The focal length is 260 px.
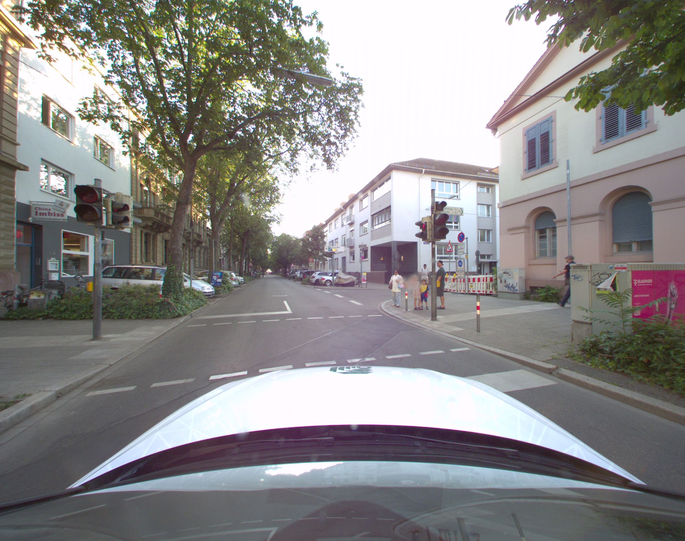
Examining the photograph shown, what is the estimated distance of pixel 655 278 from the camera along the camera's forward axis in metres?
4.45

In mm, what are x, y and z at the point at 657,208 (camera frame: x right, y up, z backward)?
(9159, 1762, -7557)

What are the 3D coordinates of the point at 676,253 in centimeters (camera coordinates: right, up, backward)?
(931, 42, -725)

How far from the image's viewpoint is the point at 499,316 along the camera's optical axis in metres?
7.73

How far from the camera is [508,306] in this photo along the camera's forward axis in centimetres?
962

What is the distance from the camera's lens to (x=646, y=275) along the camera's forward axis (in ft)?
14.4

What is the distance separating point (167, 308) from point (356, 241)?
26.4 m

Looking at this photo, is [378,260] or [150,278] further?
[378,260]

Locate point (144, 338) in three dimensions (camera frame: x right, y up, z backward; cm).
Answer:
(-460, -156, -581)

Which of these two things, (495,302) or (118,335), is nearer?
(118,335)

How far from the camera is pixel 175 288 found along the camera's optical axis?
9.09 metres

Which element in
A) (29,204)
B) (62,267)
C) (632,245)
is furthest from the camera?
(62,267)

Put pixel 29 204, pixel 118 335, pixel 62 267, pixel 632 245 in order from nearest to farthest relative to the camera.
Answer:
pixel 118 335 < pixel 632 245 < pixel 29 204 < pixel 62 267

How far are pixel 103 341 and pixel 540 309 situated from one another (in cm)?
1216

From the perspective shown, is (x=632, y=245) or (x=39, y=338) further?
(x=632, y=245)

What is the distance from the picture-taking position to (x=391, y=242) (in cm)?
2461

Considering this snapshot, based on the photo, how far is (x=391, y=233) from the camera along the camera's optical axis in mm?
23590

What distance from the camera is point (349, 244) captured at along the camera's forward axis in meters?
36.0

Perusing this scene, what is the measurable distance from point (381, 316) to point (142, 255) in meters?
19.7

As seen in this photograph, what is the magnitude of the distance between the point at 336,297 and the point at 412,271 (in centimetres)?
1305

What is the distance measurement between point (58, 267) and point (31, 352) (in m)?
10.2

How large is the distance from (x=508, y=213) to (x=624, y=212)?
4100 mm

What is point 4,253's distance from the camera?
29.4ft
